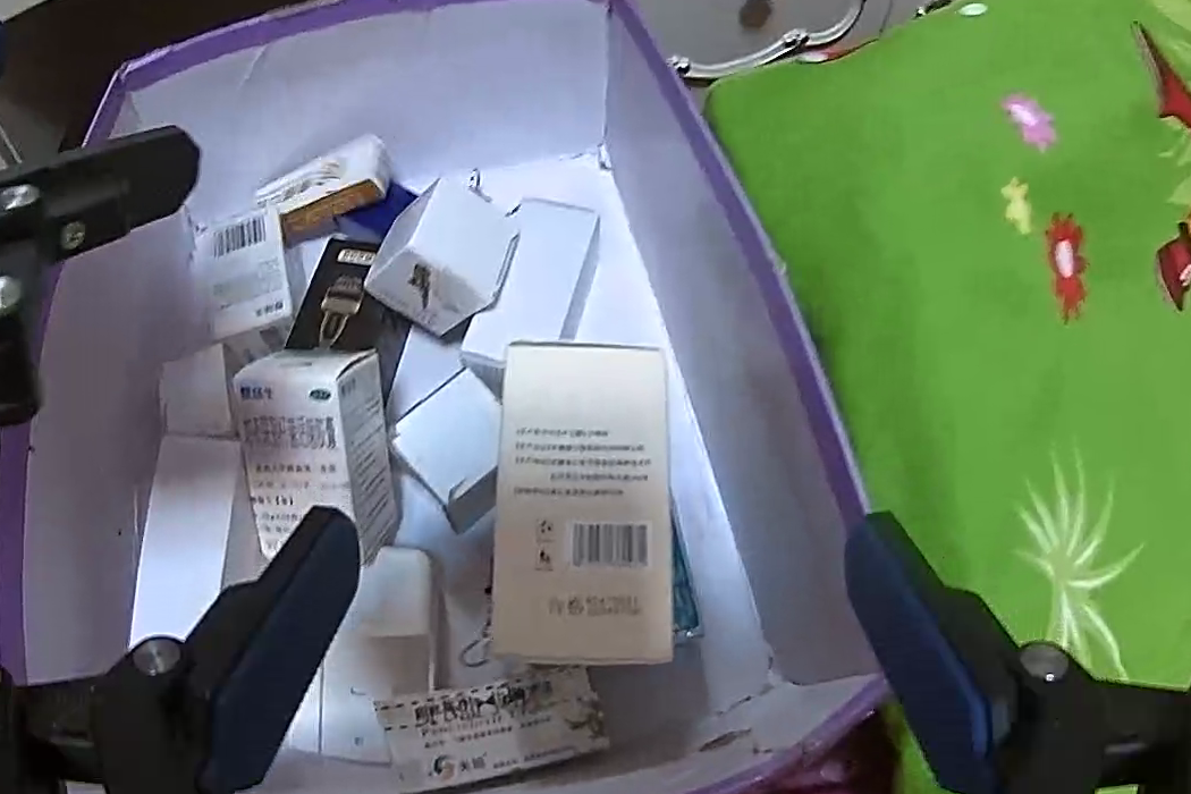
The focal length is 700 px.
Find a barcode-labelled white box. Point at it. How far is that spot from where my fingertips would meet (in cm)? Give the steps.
Where the fingertips would meet: pixel (605, 522), depth ≈ 12.9 cm
Barcode-labelled white box: pixel (577, 457), depth ≈ 22.7 cm
Ahead = object depth - fingertip depth = 22.7 - 12.9 = 9.8 cm
Right of the fingertips ≈ -0.8 cm
Down from the fingertips ≈ 0.5 cm
Distance = sqrt(ahead^2 + right^2 + down^2) = sqrt(9.8^2 + (-0.8)^2 + 0.5^2) = 9.8 cm
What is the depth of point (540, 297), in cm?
28.7
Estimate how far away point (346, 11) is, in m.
0.285
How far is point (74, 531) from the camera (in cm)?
17.6
